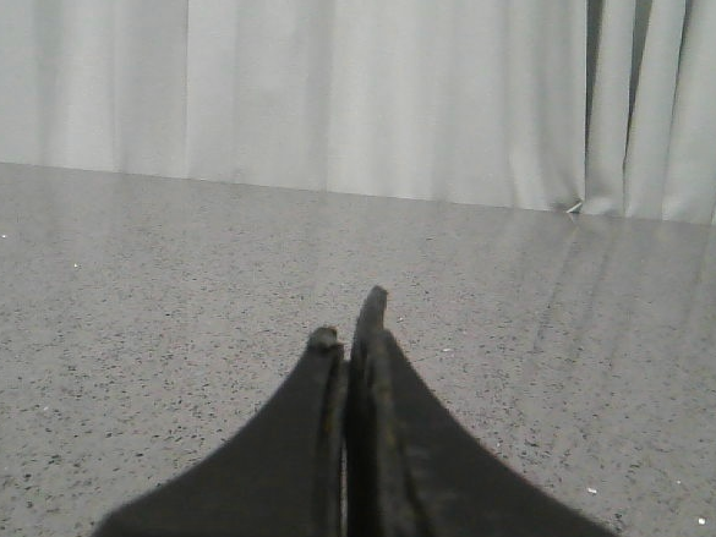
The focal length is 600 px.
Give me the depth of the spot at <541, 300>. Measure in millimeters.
It's 485 millimeters away.
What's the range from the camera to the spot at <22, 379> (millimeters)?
The camera is 314 millimeters from the spot at <22, 379>.
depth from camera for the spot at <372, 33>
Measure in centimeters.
Close to 72.5 centimeters.
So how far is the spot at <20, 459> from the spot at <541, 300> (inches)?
Close to 14.6 inches.
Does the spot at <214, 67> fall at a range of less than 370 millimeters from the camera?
No.
